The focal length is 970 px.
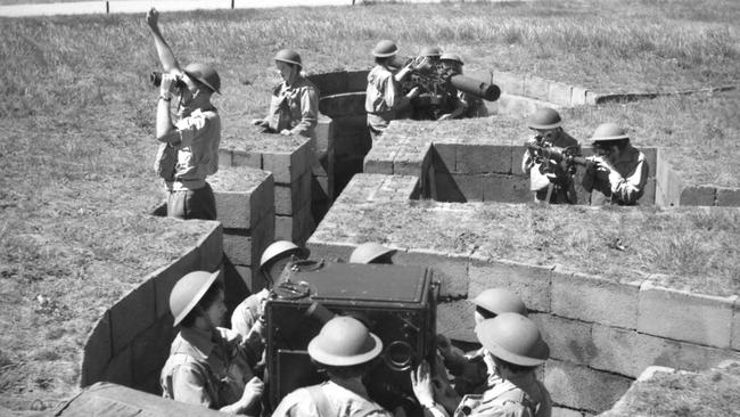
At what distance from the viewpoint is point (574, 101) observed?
1425cm

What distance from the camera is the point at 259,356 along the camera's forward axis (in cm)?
605

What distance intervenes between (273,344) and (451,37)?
13.4m

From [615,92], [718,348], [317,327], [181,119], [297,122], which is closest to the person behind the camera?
[317,327]

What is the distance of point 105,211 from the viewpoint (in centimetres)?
850

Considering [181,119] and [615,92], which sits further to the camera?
[615,92]

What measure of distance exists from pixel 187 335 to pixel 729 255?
4389mm

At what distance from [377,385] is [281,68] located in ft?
21.5

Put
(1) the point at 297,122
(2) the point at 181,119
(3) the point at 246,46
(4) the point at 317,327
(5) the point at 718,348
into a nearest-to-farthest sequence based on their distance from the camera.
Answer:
(4) the point at 317,327 < (5) the point at 718,348 < (2) the point at 181,119 < (1) the point at 297,122 < (3) the point at 246,46

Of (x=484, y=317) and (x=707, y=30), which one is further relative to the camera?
(x=707, y=30)

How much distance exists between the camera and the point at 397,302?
16.2 ft

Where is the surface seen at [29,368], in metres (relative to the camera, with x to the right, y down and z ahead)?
(-2.05, 0.96, 5.82)

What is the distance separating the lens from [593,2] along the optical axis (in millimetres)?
24125

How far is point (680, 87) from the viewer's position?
14422 millimetres

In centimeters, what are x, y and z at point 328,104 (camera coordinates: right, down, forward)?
(-63, -158, 1463)

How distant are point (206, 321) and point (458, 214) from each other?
3467 millimetres

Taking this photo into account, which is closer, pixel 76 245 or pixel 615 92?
pixel 76 245

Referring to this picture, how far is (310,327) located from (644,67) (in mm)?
11791

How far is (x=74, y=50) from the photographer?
52.5 feet

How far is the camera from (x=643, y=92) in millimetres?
13828

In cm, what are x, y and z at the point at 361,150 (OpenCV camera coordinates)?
(-13, -88, 1483)

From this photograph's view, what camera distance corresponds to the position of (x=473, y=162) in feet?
35.2

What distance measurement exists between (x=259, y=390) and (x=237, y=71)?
1066cm
